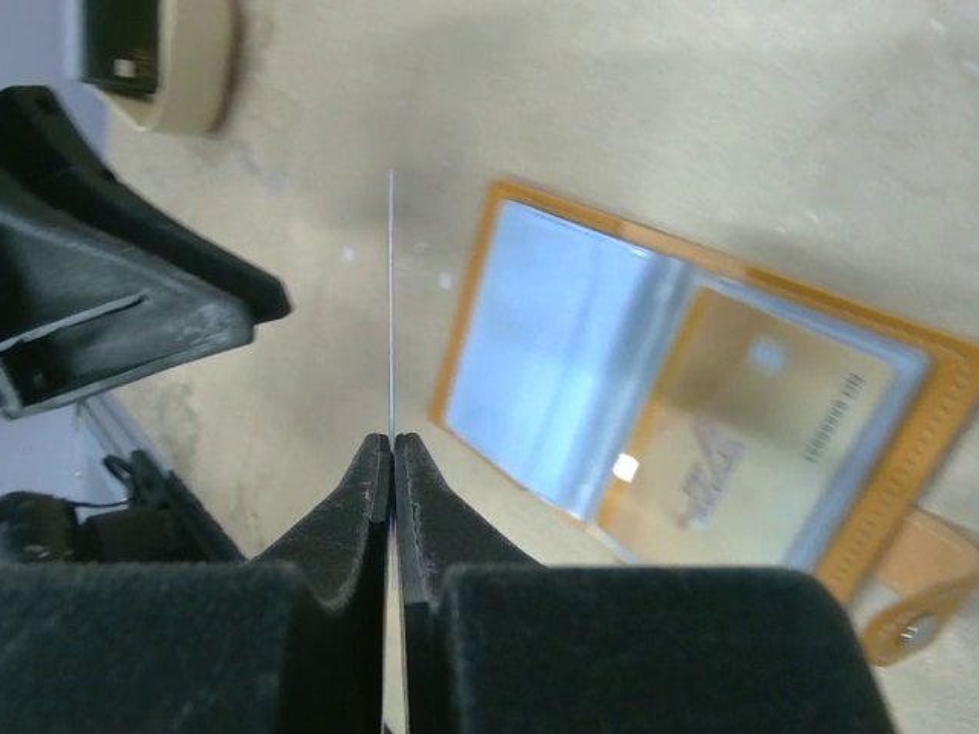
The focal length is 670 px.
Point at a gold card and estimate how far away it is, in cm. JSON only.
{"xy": [767, 393], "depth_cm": 18.4}
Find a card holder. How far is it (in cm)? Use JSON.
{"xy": [718, 409], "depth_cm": 19.4}
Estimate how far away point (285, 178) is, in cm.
37.2
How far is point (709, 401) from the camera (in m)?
0.196
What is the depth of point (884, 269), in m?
0.160
